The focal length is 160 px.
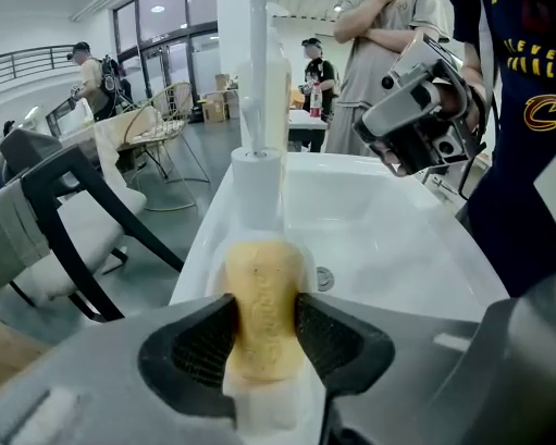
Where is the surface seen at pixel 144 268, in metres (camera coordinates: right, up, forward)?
(-0.665, -0.240, 0.658)

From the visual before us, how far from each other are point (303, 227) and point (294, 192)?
3.99 inches

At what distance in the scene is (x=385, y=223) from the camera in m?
0.394

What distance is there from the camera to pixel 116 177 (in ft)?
2.164

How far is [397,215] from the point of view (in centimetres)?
35.8

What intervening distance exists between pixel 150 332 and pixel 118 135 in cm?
117.5

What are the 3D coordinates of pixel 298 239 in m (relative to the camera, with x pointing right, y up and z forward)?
(0.054, -0.045, 0.423)

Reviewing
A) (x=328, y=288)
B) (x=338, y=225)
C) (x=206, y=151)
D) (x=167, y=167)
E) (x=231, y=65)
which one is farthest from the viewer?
(x=231, y=65)

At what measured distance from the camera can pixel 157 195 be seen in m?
1.140

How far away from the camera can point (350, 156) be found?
429 mm

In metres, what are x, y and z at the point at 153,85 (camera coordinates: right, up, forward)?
(-3.397, 3.855, 2.946)

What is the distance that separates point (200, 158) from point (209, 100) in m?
2.682

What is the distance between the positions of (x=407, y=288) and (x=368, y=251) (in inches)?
5.20

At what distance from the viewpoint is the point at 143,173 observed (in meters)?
1.407

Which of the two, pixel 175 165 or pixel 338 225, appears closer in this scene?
pixel 338 225

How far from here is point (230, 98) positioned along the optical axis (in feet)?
10.538

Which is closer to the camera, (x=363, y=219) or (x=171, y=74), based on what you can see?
(x=363, y=219)

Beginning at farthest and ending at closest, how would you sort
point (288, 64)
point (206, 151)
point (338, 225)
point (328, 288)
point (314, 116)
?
1. point (206, 151)
2. point (314, 116)
3. point (338, 225)
4. point (328, 288)
5. point (288, 64)

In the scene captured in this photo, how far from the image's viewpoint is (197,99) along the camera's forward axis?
11.542 ft

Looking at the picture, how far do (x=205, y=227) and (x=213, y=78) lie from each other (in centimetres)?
510.4

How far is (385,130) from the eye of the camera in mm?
116

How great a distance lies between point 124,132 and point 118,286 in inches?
34.95

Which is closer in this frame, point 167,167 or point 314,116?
point 314,116
